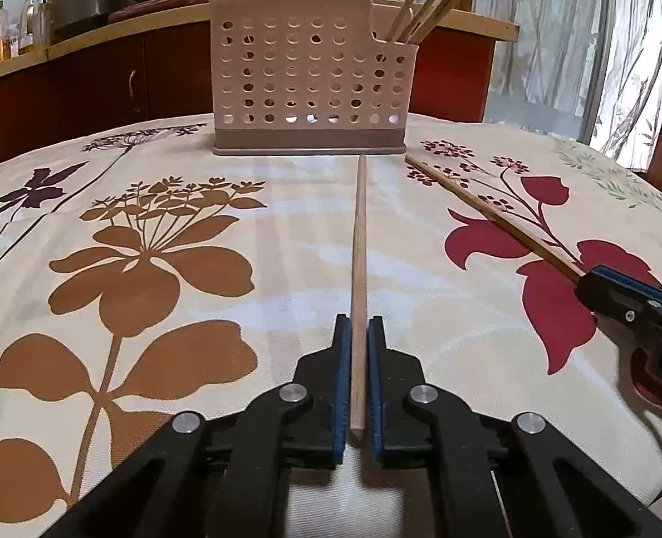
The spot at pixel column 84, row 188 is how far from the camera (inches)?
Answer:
9.4 in
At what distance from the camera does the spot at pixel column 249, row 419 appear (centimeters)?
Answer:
7.1 cm
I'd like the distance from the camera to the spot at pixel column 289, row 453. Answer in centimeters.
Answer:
6.7 cm
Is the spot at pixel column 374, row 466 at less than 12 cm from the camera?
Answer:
yes
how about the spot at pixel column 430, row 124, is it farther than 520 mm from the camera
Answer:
no
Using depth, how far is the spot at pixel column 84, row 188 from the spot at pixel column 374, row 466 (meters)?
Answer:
0.300 m
